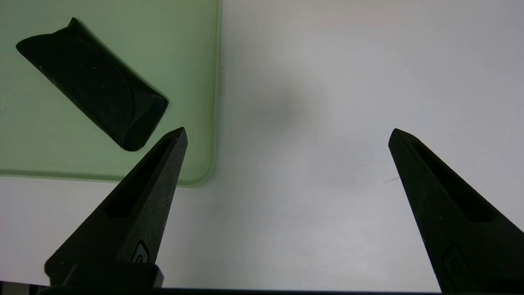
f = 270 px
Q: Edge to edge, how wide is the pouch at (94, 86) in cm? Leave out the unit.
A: 7.1
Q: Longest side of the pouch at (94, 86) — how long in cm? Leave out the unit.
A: 16.3
